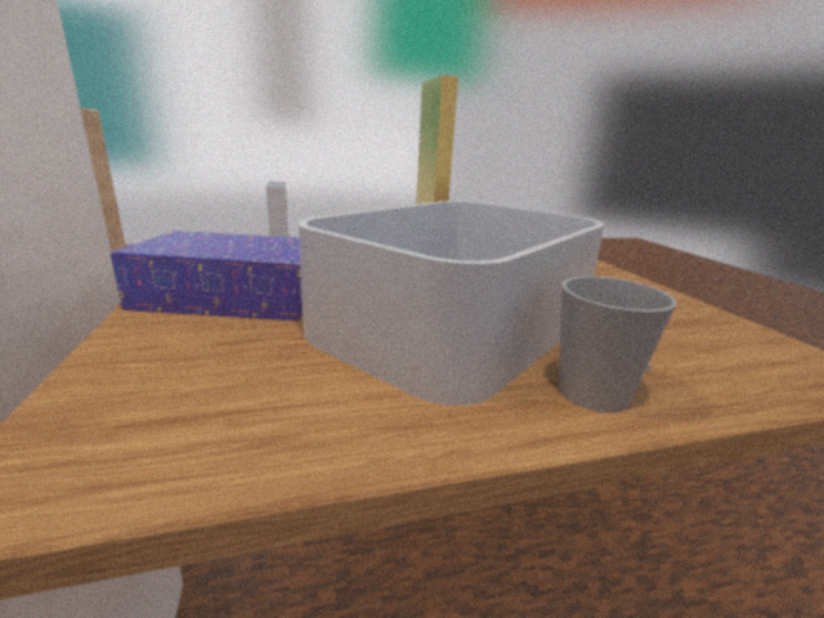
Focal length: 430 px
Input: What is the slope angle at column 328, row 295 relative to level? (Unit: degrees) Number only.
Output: 90
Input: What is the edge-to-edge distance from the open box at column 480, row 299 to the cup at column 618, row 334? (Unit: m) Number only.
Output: 0.021
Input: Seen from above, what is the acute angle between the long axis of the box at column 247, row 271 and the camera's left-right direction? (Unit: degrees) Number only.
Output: 3
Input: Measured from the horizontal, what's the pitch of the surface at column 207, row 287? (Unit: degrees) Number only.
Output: 90
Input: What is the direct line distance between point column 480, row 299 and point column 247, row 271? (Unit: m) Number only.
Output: 0.278
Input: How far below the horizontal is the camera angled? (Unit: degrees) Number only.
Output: 21
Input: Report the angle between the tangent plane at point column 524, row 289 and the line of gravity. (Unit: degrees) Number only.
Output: 0
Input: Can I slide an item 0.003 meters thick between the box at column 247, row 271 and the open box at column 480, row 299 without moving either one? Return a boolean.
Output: True
